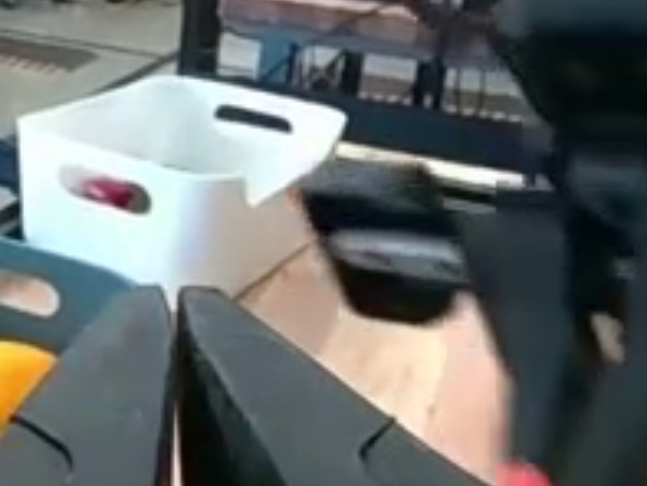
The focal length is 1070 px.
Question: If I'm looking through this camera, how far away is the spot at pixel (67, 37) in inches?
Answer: Approximately 190.9 inches

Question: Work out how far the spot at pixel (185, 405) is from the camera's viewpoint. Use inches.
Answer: Approximately 3.5 inches

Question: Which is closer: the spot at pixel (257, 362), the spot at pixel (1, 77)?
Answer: The spot at pixel (257, 362)

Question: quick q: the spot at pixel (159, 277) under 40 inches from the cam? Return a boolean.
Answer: True

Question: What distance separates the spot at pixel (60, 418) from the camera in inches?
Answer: Approximately 2.9 inches

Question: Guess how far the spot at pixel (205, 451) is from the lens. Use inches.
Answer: Approximately 3.4 inches

